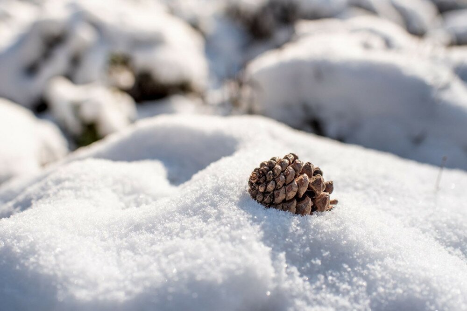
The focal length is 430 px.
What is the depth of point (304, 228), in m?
0.251
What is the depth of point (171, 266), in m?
0.231
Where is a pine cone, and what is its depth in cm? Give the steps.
Location: (291, 186)
Edge pixels: (250, 176), (336, 200)
Apparent span = √((336 - 250)² + (200 - 176)²) = 89 px
Real span ≈ 5.5 cm
Distance = focal length × real span / apparent span = 430 × 5.5 / 89 = 26.6 cm
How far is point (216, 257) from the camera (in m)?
0.233
